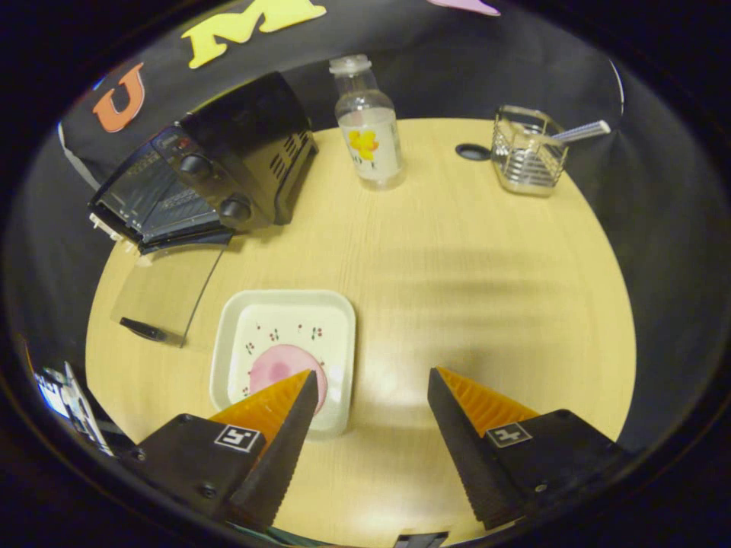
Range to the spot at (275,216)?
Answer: 280 millimeters
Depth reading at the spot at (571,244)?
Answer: 200 millimeters
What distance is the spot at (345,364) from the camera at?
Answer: 189 millimeters
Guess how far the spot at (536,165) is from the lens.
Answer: 206 millimeters
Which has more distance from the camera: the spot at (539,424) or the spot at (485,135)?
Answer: The spot at (485,135)
